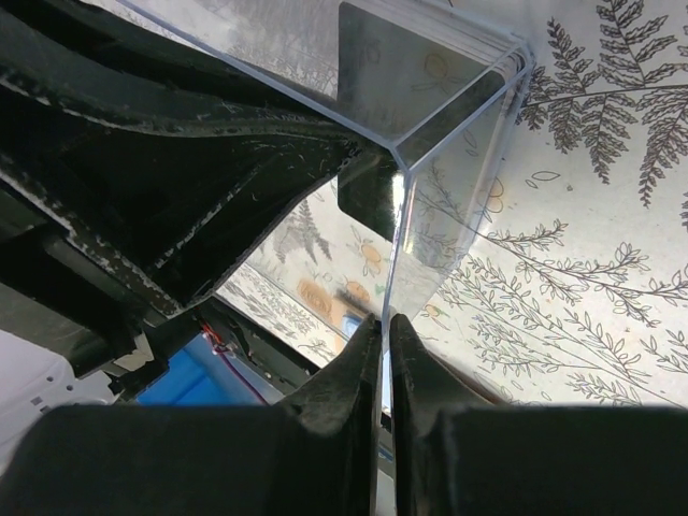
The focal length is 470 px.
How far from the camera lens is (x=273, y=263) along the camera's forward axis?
34.4cm

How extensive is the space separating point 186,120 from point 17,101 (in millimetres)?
29

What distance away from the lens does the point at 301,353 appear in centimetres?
43.6

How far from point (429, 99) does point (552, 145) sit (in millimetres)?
40

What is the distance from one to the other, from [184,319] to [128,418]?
56.4 centimetres

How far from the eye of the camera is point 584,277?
0.515ft

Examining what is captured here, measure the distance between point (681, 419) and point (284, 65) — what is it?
19.4 centimetres

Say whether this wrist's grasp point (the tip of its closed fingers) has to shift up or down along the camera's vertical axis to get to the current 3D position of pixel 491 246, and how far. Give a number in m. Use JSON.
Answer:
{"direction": "up", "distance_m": 0.025}

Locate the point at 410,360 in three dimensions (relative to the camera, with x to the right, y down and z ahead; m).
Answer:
(0.014, 0.022, 0.100)

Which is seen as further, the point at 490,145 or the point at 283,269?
the point at 283,269

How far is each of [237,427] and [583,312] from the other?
6.53 inches

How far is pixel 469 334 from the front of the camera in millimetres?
228

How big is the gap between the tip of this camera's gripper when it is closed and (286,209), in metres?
0.05

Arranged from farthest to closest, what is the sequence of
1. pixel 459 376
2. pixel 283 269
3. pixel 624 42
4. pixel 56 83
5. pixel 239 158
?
1. pixel 283 269
2. pixel 459 376
3. pixel 239 158
4. pixel 624 42
5. pixel 56 83

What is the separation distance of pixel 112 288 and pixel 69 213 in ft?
0.09

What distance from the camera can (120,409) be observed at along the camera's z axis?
1.39 inches

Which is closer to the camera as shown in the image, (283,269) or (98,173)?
(98,173)

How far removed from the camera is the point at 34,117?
0.09 m

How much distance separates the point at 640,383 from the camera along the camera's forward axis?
0.553ft

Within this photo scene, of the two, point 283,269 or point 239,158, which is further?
point 283,269

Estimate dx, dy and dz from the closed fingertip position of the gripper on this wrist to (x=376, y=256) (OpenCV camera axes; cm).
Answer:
(0.4, -2.1, 9.3)

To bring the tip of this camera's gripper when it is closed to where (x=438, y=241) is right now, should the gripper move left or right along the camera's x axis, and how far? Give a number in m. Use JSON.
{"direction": "right", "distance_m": 0.021}

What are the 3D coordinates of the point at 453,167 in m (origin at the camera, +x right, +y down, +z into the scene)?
(0.033, -0.028, 0.139)

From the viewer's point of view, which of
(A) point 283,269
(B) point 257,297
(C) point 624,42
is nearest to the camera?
(C) point 624,42

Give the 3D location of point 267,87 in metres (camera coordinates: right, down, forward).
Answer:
(-0.023, -0.051, 0.142)

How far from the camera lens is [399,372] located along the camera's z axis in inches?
3.70

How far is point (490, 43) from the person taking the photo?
0.418ft
